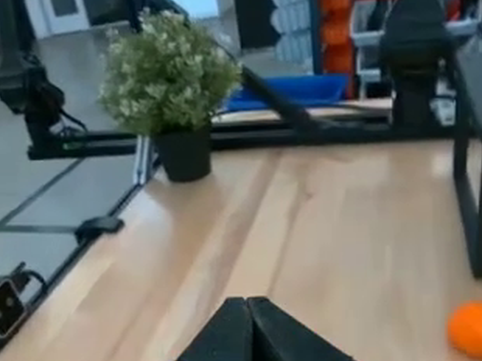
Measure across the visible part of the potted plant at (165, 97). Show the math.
Actual size ~ 14.7 cm
Opposite edges: (130, 130), (218, 49)
Apparent size = sqrt((218 - 130)**2 + (130 - 49)**2) = 120 px
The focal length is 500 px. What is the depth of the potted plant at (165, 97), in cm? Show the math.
Depth = focal length * actual size / apparent size = 500 * 14.7 / 120 = 61.2 cm
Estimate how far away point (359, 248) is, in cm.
49.0
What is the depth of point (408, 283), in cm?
43.2
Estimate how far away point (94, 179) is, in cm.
307.9
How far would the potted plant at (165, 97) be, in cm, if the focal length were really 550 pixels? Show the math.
Depth = focal length * actual size / apparent size = 550 * 14.7 / 120 = 67.4 cm
